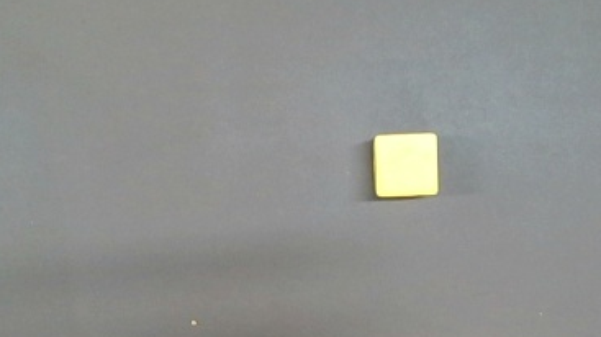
Edge to edge, how wide is the yellow block, in millimeters?
50 mm
What's the camera's distance to the yellow block, in millimeters?
500 mm
